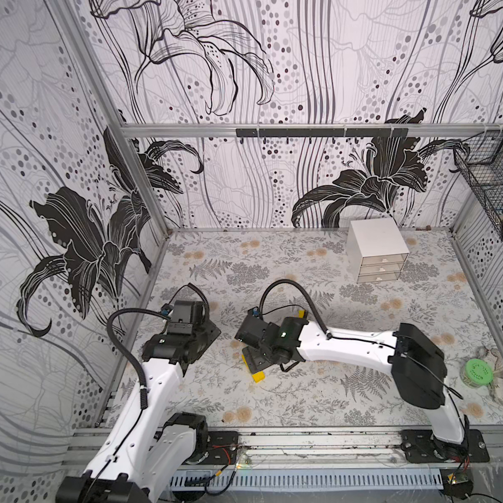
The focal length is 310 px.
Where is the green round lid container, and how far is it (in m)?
(475, 372), 0.821 m
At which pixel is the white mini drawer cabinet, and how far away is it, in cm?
(377, 251), 97.8 cm
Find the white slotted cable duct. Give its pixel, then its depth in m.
(232, 481), 0.712 m
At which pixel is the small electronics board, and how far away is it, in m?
(458, 483), 0.723 m
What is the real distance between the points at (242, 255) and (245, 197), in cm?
21.7
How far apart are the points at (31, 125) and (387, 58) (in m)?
0.85
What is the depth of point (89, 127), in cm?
82.1
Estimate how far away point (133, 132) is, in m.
0.94
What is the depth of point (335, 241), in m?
1.20
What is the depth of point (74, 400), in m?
0.79
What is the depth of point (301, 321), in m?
0.61
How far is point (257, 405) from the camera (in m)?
0.82
